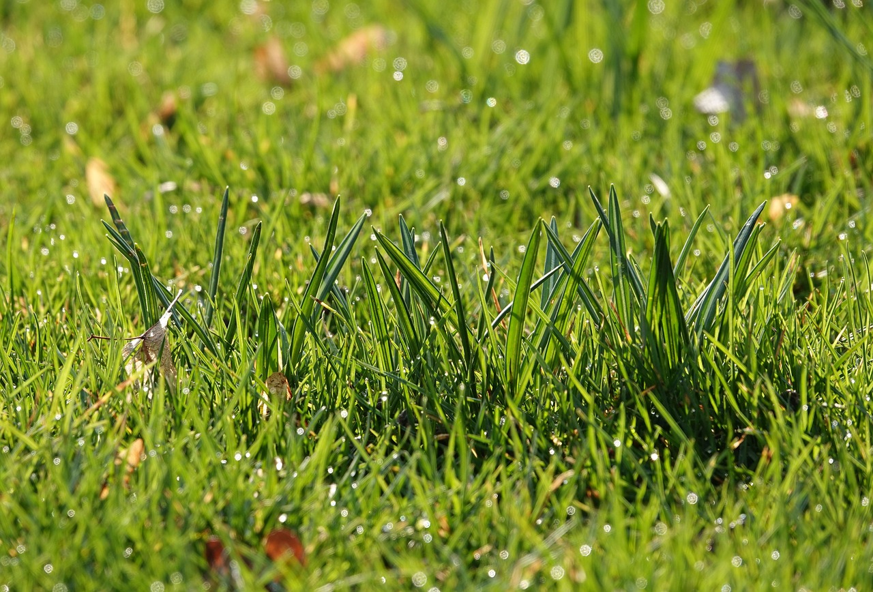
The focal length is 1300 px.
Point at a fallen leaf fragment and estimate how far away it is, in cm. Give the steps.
Pixel: (153, 351)
Opposite edges: (146, 380), (180, 290)
Span in pixels = sqrt((180 - 146)^2 + (380 - 290)^2) = 96 px
Real span ≈ 4.1 cm
Distance = focal length * real span / span in pixels = 1300 * 4.1 / 96 = 55.5 cm
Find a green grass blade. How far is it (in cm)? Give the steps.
Pixel: (520, 312)
Opposite edges: (509, 397), (540, 219)
Span in pixels = sqrt((540 - 509)^2 + (397 - 219)^2) = 181 px
Real span ≈ 7.4 cm
Distance = focal length * real span / span in pixels = 1300 * 7.4 / 181 = 53.1 cm
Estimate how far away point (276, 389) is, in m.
0.551
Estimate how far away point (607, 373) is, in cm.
55.1
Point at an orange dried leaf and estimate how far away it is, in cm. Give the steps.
Pixel: (354, 48)
Opposite edges: (316, 71), (387, 30)
Span in pixels = sqrt((387 - 316)^2 + (71 - 30)^2) = 82 px
Real span ≈ 5.9 cm
Distance = focal length * real span / span in pixels = 1300 * 5.9 / 82 = 93.5 cm
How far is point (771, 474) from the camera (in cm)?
51.2
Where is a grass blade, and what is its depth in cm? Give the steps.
Pixel: (312, 292)
Opposite edges: (292, 367), (339, 197)
Span in pixels = sqrt((339 - 292)^2 + (367 - 197)^2) = 176 px
Real span ≈ 7.4 cm
Distance = focal length * real span / span in pixels = 1300 * 7.4 / 176 = 54.7 cm
